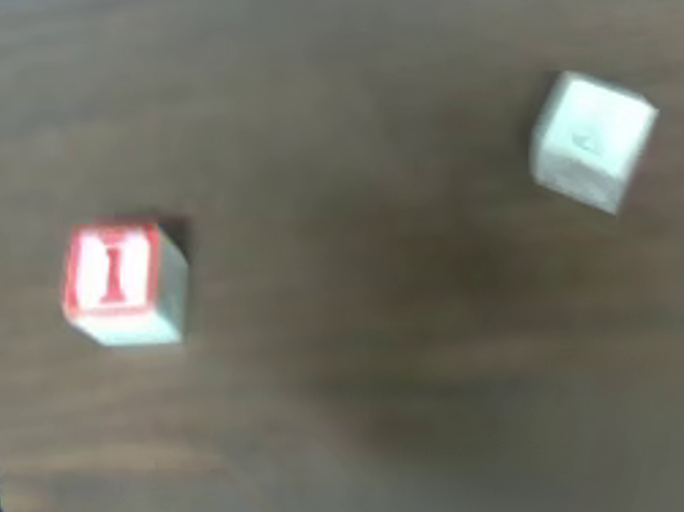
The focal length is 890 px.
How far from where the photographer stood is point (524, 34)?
341 millimetres

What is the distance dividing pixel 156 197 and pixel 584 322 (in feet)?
0.54

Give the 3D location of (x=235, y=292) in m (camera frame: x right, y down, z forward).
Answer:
(-0.037, 0.013, 0.319)

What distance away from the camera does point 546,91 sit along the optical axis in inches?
12.98

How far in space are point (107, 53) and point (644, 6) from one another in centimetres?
21.8

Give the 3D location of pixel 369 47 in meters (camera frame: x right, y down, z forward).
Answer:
(0.011, -0.083, 0.350)

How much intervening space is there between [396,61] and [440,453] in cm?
15.2

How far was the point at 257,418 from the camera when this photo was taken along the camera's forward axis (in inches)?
11.83

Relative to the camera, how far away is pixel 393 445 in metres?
0.29

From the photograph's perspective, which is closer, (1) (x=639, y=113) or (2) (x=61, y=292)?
(1) (x=639, y=113)

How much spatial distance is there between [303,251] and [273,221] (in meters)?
0.02

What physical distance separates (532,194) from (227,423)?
13.2 cm

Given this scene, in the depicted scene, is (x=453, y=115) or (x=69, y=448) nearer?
(x=69, y=448)

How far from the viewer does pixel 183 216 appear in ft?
1.09

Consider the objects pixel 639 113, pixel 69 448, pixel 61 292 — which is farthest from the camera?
pixel 61 292

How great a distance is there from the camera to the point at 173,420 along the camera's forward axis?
1.000 feet

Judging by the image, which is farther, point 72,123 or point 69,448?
point 72,123

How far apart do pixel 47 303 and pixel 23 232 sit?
3.2 cm

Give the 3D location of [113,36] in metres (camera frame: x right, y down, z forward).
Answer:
(-0.094, -0.091, 0.371)

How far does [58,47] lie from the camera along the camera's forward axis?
37.3 centimetres

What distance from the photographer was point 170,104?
0.35 m

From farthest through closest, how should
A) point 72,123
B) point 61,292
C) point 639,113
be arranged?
point 72,123 → point 61,292 → point 639,113

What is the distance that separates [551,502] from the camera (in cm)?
27.6
